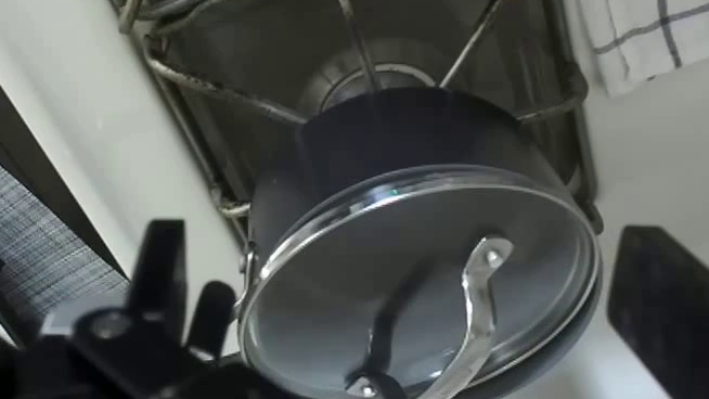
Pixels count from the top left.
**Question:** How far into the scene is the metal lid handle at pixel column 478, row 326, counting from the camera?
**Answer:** 33.5 centimeters

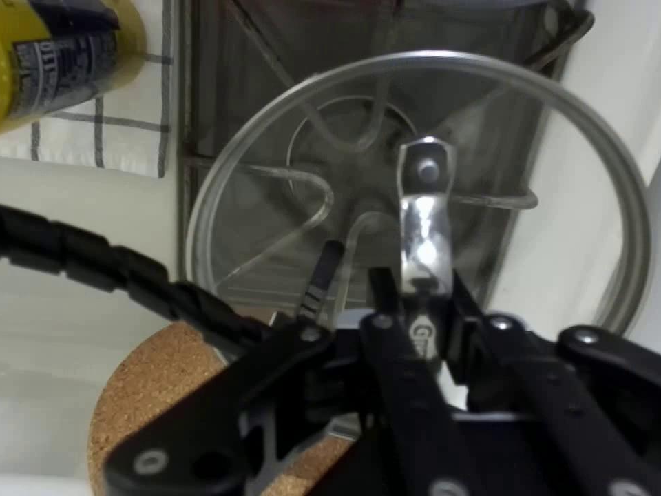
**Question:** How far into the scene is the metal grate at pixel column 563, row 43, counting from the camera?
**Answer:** 26.3 centimeters

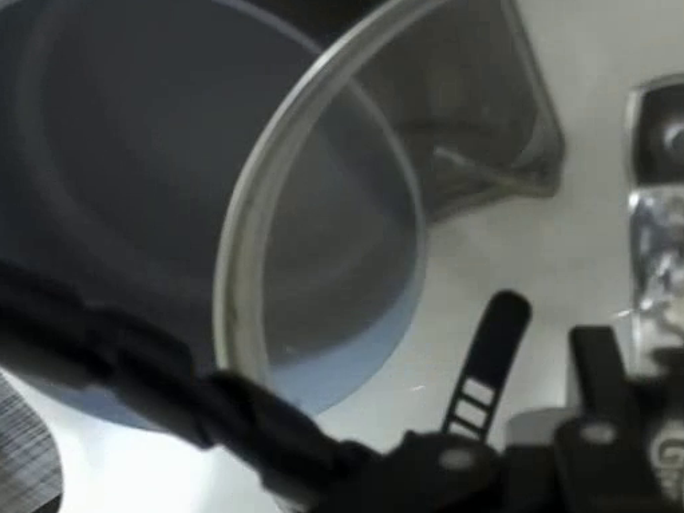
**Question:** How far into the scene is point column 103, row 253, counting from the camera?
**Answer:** 41.0 centimeters

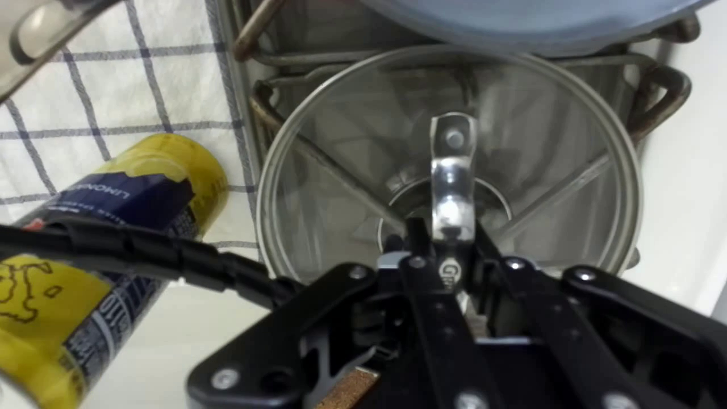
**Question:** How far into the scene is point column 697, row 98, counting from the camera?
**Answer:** 22.4 centimeters

